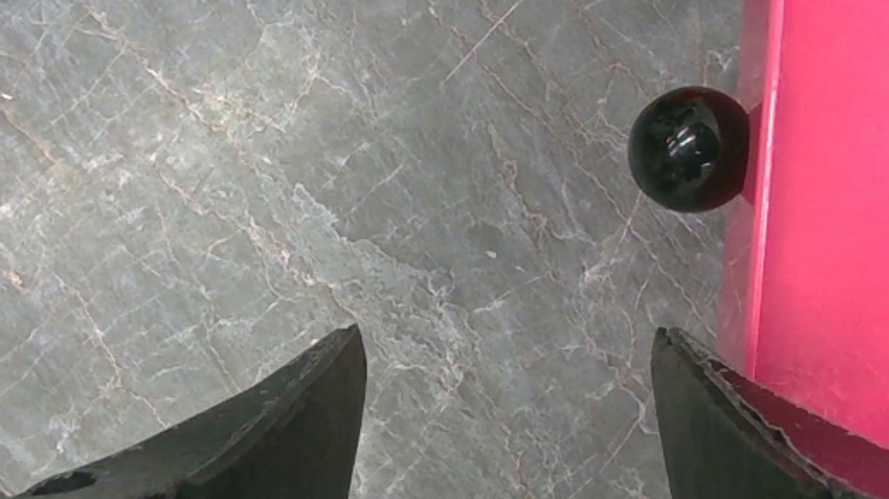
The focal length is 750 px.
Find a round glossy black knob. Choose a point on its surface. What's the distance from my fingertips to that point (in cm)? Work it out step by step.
Where the fingertips would meet: at (507, 343), depth ≈ 15.0 cm
Round glossy black knob: at (688, 135), depth ≈ 17.3 cm
Ahead = object depth - fingertip depth = 17.3 - 15.0 = 2.3 cm
Right of the fingertips ≈ 4.2 cm
Down from the fingertips ≈ -4.6 cm
Straight-line distance = sqrt(ahead^2 + right^2 + down^2) = sqrt(2.3^2 + 4.2^2 + (-4.6)^2) = 6.6 cm
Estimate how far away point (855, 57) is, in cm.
19.2
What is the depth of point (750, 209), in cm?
16.4
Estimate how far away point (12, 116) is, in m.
0.267
